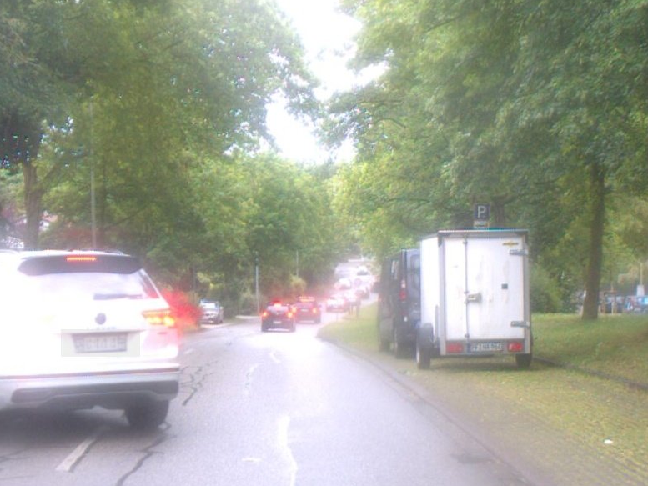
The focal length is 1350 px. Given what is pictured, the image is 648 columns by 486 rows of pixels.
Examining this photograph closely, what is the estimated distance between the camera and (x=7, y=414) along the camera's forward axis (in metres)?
11.4

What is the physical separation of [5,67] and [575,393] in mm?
15410

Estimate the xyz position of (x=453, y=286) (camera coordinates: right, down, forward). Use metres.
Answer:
(1.95, 0.63, 20.42)

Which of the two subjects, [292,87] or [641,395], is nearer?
[641,395]

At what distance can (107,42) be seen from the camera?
29.5 metres

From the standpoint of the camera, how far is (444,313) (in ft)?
66.9

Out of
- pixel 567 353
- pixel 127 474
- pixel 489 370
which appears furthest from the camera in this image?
pixel 567 353

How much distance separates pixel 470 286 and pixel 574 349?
2879 millimetres

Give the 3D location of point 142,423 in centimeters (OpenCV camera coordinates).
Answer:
(-156, 148, 1154)

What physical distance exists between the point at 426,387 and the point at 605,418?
435cm

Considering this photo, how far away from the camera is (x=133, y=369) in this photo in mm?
11453

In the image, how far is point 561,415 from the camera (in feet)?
44.3

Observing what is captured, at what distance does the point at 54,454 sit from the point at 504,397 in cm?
616

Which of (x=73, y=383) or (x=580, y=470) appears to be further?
(x=73, y=383)

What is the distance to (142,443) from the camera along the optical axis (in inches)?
455

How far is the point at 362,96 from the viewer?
44477mm

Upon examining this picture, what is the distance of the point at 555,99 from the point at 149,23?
18.3m

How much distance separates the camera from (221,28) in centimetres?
2972

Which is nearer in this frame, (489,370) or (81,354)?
(81,354)

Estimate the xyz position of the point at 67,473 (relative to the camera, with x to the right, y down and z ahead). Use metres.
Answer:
(-1.87, 1.61, 9.81)

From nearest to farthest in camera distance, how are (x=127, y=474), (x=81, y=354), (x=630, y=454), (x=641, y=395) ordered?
(x=127, y=474) → (x=630, y=454) → (x=81, y=354) → (x=641, y=395)

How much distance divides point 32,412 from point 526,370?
32.3ft

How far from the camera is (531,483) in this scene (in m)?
9.66
